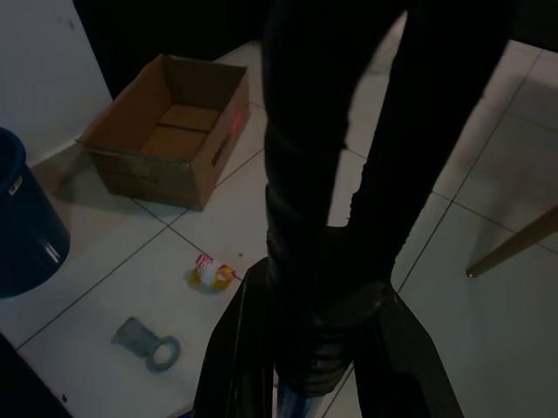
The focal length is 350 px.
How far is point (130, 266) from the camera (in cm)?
85.5
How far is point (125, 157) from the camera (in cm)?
84.8
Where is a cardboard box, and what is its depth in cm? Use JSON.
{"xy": [140, 165], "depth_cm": 86.0}
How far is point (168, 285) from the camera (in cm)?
82.9
